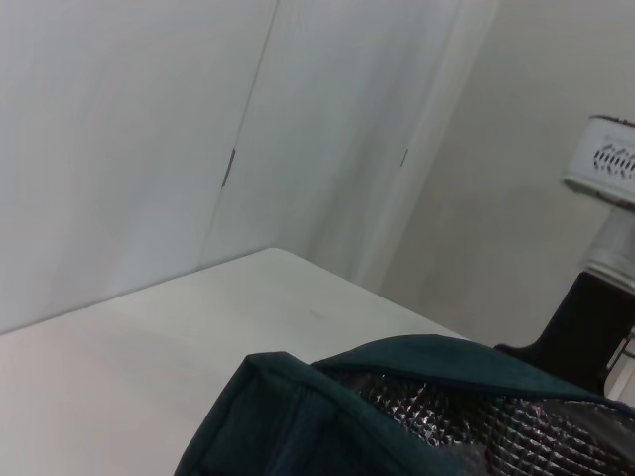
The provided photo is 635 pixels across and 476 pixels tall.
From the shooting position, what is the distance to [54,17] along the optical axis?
0.376m

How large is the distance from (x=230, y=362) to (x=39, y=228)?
0.200m

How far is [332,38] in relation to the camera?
753mm

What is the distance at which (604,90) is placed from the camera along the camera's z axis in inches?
60.85

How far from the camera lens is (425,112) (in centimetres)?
136.3

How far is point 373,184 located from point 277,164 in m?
0.492

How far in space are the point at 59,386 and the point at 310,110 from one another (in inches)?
18.90

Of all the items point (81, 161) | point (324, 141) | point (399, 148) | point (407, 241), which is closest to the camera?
point (81, 161)

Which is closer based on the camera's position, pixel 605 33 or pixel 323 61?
pixel 323 61

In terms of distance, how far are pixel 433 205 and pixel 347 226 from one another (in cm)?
64.2

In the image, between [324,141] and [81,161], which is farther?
[324,141]

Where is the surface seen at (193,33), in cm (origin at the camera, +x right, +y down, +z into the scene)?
(-9.7, -17.3, 50.6)

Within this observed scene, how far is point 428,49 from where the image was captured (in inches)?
45.31

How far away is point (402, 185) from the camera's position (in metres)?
1.496

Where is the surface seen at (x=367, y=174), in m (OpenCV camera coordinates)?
(0.109, -0.129, 1.156)

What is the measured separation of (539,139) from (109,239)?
1375 millimetres

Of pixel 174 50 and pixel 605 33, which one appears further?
pixel 605 33

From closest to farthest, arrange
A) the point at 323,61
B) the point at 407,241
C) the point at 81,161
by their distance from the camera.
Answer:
the point at 81,161 < the point at 323,61 < the point at 407,241

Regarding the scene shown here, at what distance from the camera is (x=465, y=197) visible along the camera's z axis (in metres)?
1.724

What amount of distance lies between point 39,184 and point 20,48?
99 mm

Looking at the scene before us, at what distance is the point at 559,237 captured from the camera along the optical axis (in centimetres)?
163.5

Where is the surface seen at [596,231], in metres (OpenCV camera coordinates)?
(0.748, -0.025, 1.597)

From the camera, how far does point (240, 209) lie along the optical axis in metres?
0.730
